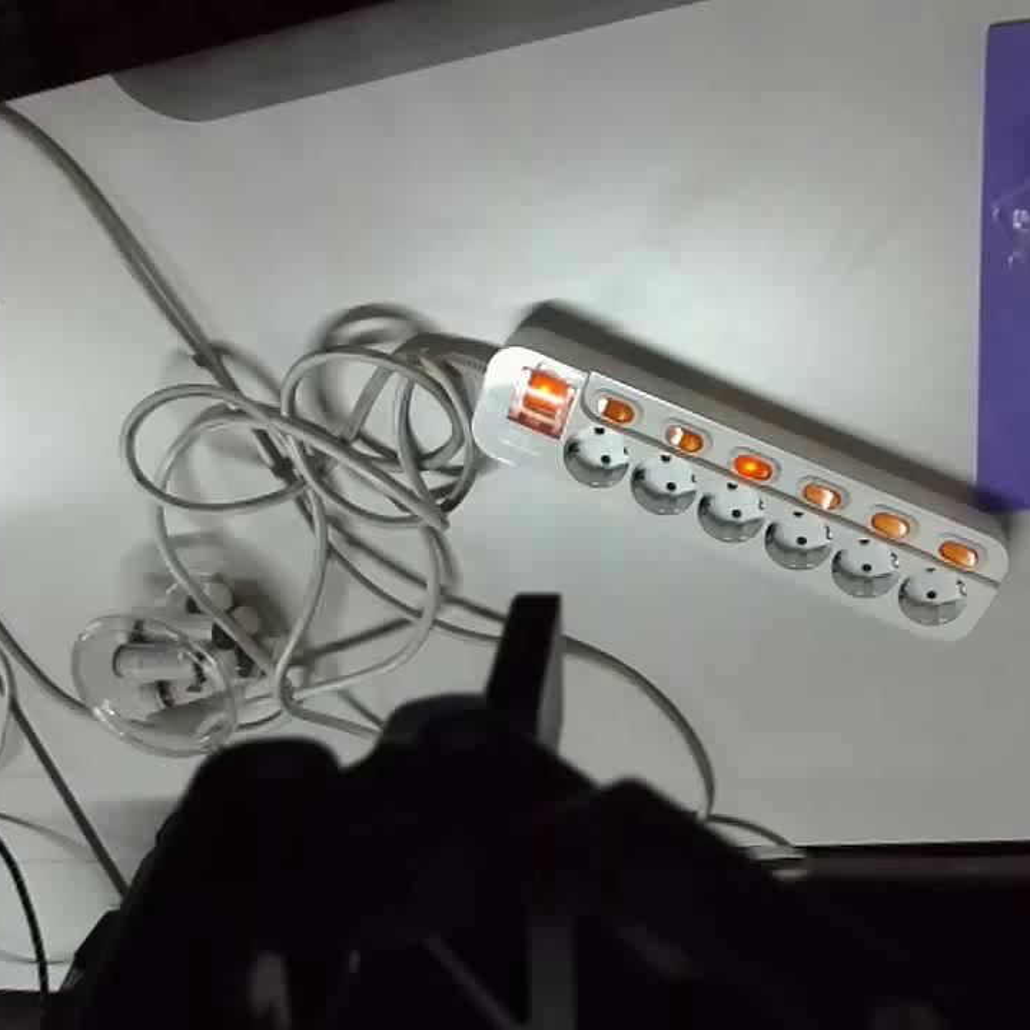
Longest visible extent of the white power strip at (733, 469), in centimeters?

31.3 centimeters

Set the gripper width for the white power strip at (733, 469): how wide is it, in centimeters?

9.0 centimeters

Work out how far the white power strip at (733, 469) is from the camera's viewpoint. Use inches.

23.4 inches

